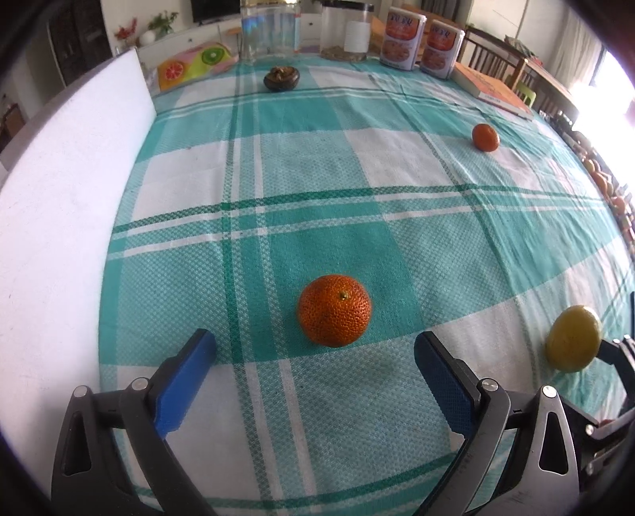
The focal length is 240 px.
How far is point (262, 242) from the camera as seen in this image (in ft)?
0.457

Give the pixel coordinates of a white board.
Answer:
[59, 222]

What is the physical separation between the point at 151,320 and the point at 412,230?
168 millimetres

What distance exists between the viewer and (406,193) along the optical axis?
164 millimetres

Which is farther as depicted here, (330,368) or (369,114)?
(369,114)

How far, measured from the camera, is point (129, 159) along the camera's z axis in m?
0.162

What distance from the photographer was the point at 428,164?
0.181m

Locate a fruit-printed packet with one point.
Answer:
[190,66]

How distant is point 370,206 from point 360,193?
12 mm

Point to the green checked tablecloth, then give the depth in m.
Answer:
(317, 178), 0.164 m

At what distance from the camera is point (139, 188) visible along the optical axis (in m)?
0.156

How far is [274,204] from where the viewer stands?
0.152 meters

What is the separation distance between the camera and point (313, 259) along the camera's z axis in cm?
13.6

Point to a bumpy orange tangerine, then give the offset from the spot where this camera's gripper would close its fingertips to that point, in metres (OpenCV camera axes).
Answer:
(334, 310), offset (0.008, -0.016, -0.035)

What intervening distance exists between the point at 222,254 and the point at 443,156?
20.4 cm

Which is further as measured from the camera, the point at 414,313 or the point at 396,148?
the point at 396,148

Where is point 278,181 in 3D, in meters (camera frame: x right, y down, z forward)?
(-0.025, -0.056, 0.161)

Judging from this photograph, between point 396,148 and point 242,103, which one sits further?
point 242,103

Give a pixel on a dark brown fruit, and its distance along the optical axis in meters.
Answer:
[280, 77], 0.214 meters

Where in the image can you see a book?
(492, 89)

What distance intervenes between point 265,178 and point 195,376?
0.433 feet

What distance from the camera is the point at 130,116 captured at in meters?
0.152

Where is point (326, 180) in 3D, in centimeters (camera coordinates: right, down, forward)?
(0.8, -5.7, 16.4)
